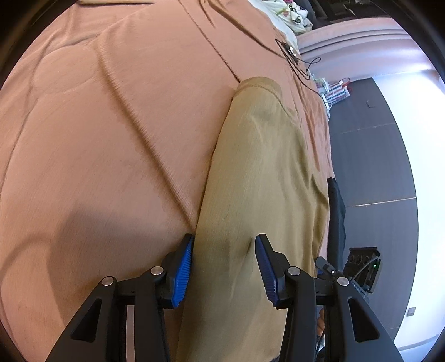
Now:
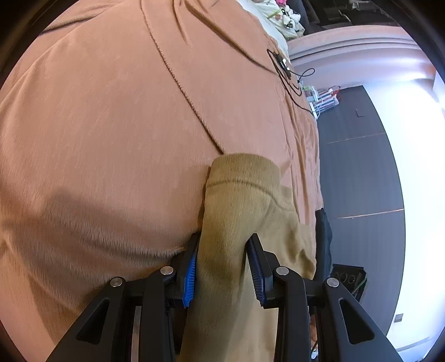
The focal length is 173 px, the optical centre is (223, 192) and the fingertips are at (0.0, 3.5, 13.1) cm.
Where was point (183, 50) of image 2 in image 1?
[213, 32]
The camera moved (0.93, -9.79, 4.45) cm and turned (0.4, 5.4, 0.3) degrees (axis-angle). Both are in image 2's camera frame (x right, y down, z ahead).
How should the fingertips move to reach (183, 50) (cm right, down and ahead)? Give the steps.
Same point in image 1: (213, 32)
Lens distortion: too large to triangulate
Estimated depth ≈ 14.5 cm
Right of the camera ≈ -4.6 cm
Down from the camera ≈ -16.4 cm
From the fingertips = (right, down, depth) − fingertips = (-4.6, -16.4, 14.5) − (0.0, 3.5, 13.1) = (-4.6, -19.9, 1.4) cm
Would the fingertips close on that exact spot? no
